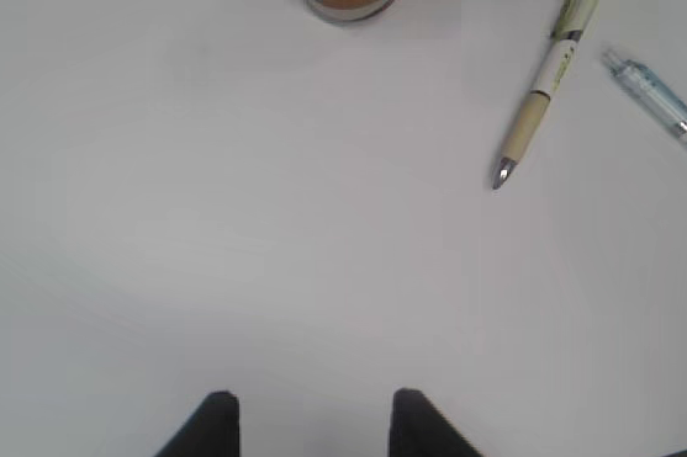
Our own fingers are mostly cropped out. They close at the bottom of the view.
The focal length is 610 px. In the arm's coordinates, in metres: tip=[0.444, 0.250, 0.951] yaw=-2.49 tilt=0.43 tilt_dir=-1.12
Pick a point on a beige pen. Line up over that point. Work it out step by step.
Beige pen: pixel (513, 153)
Spot straight below the gripper: (274, 358)
Gap right in the picture ≈ 0.121 m
Gap up in the picture ≈ 0.106 m
Picture right, in the arm's axes = (cos(yaw), sin(yaw)) = (cos(-2.49), sin(-2.49)) = (-0.795, -0.606)
Picture up, in the arm's axes = (-sin(yaw), cos(yaw)) = (0.606, -0.795)
Move = gap right × picture right + gap up × picture up = 0.121 × (-0.795, -0.606) + 0.106 × (0.606, -0.795) = (-0.032, -0.158) m
Target = tip + move = (0.444, 0.250) + (-0.032, -0.158) = (0.412, 0.092) m
Length of the move = √((-0.032)² + (-0.158)²) = 0.161 m
Lined up before the move (within 0.02 m)? 0.161 ≥ 0.02, so no
